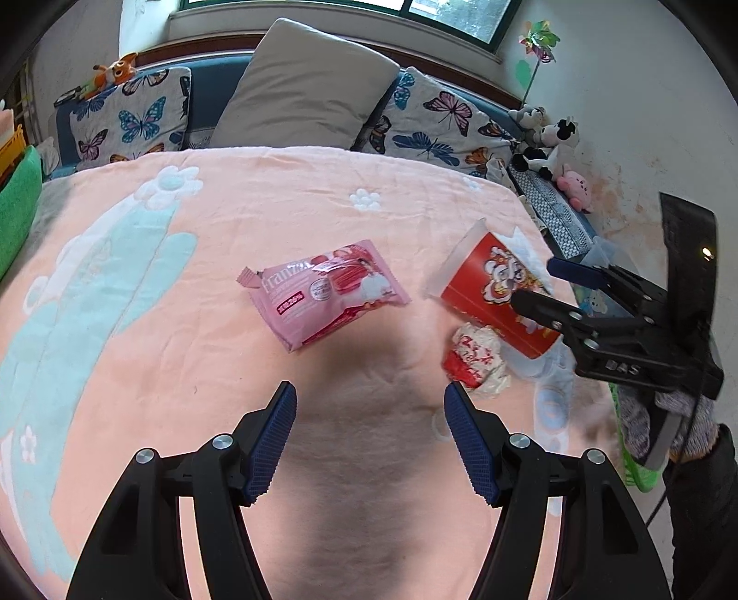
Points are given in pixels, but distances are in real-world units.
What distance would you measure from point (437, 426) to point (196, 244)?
0.274 m

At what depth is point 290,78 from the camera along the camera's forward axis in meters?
0.656

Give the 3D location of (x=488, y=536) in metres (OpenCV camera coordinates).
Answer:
(0.099, 0.183, 0.165)

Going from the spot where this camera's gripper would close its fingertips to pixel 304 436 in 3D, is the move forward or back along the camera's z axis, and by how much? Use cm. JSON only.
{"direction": "forward", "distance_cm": 5.1}

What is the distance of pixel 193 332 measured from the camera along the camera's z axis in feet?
0.646

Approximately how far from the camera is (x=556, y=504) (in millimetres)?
189

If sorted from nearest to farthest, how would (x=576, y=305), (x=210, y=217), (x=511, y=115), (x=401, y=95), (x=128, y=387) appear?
(x=128, y=387) → (x=210, y=217) → (x=576, y=305) → (x=401, y=95) → (x=511, y=115)

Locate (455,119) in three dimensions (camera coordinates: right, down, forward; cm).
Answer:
(33.2, -73.5, 85.5)

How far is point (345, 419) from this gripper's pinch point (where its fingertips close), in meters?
0.078

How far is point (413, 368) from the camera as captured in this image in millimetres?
229

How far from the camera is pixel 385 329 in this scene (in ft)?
0.793

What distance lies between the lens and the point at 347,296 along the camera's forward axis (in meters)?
0.225

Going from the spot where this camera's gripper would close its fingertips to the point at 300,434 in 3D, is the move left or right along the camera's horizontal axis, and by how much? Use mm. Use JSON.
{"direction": "left", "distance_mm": 46}

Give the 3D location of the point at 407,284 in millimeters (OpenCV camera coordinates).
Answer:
(38, -29, 274)

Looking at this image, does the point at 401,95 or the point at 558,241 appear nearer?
the point at 401,95

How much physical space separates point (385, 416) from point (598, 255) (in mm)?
892

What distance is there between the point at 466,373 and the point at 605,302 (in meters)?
0.824

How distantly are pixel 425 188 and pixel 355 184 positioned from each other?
4.25 inches

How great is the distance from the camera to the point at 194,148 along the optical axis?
798 millimetres

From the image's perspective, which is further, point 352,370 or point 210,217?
point 210,217

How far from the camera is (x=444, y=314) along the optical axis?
0.267 m

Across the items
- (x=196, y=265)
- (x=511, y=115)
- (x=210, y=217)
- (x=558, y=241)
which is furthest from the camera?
(x=511, y=115)

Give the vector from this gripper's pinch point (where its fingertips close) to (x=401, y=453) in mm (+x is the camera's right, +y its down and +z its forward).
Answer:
(24, 68, 60)

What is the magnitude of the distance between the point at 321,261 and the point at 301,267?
0.70 inches

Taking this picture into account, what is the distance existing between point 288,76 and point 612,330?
3.352ft

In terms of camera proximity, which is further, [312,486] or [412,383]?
[412,383]

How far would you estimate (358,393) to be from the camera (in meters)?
0.207
